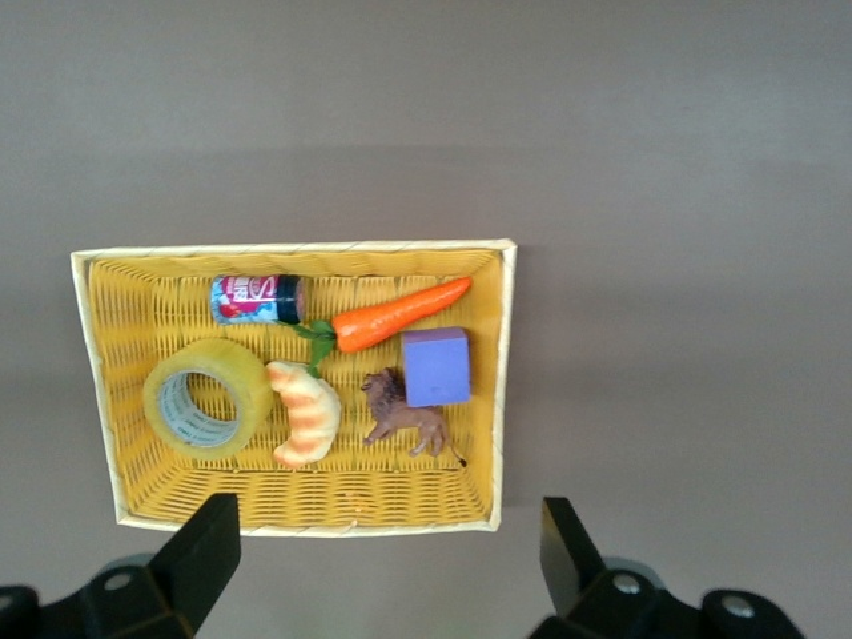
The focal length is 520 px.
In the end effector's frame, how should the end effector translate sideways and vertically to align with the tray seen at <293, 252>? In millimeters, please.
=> It's 106 mm left and 86 mm up in the gripper's frame.
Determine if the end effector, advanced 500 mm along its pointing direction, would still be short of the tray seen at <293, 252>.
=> nope
